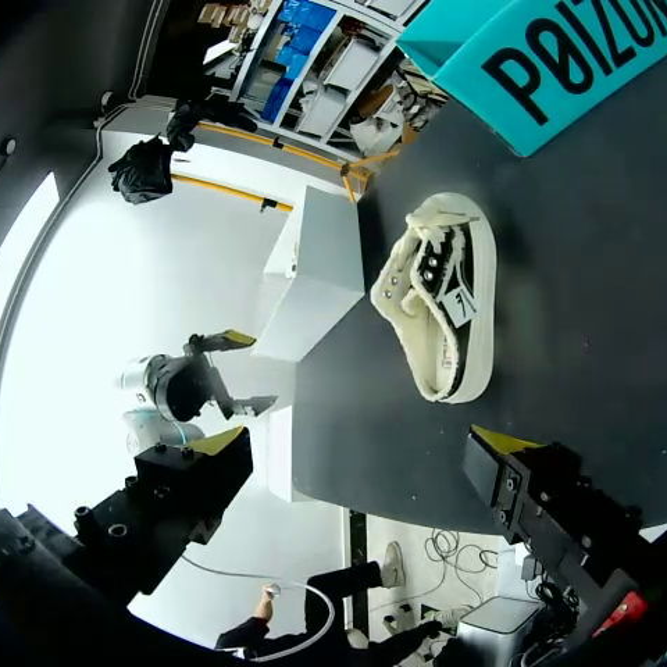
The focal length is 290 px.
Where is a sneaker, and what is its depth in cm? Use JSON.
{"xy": [434, 288], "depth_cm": 26.9}
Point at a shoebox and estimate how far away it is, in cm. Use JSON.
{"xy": [313, 274], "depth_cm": 51.8}
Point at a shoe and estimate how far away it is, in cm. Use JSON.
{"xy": [393, 566], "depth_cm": 119.5}
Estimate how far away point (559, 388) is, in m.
0.21
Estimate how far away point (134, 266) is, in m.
1.37
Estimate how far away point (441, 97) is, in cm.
118.1
